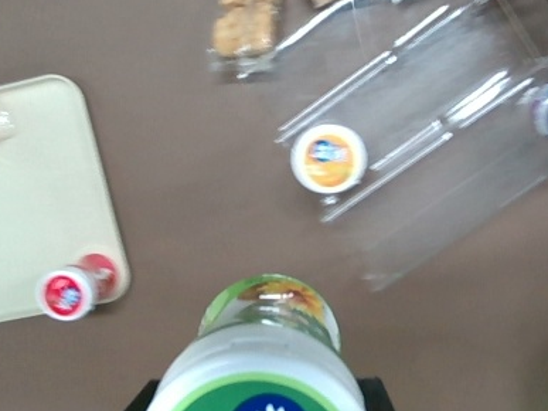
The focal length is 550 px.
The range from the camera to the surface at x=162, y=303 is 66 cm.
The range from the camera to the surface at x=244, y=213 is 63 cm.
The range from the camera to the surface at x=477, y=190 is 59 cm.
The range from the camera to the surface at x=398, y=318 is 62 cm.
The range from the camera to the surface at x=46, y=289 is 58 cm.
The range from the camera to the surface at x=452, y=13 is 56 cm.
